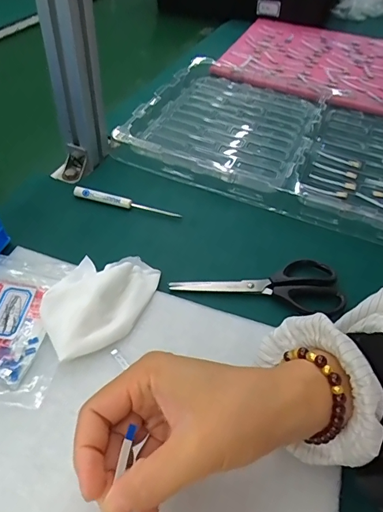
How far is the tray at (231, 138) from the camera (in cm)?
60.5
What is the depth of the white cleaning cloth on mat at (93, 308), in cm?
35.0
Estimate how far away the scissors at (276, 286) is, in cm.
40.1
